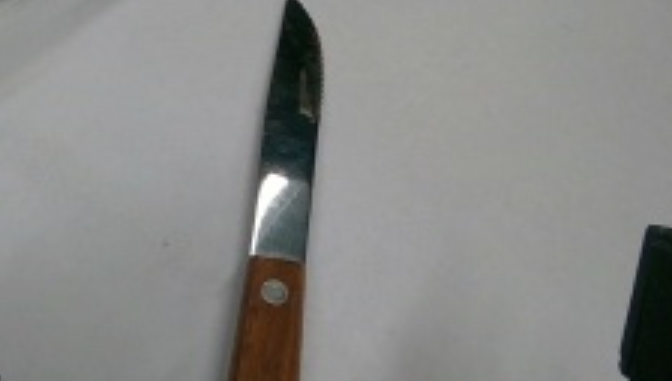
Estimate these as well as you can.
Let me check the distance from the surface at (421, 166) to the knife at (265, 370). 0.082m
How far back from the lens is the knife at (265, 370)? 0.124m
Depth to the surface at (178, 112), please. 0.177m
